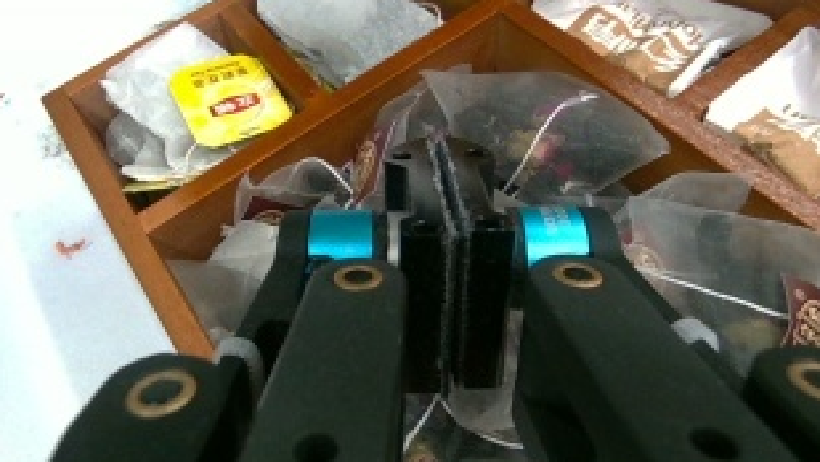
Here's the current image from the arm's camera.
### Splitting the image down the middle, would the left piece hold less or more of the yellow tag located at (232, 107) than the right piece?
A: less
B: more
B

### Which side of the image centre is crowded by the yellow tag located at (232, 107), right or left?
A: left
B: right
A

